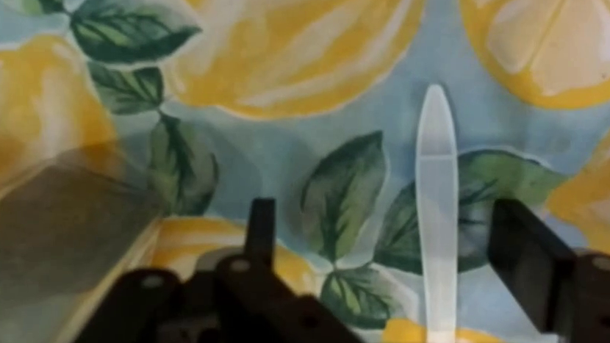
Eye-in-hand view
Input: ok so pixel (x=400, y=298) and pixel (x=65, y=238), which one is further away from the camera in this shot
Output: Pixel (x=400, y=298).
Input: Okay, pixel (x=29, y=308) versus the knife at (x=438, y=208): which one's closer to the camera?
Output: Pixel (x=29, y=308).
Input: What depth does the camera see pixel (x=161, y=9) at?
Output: ~15.2 centimeters.
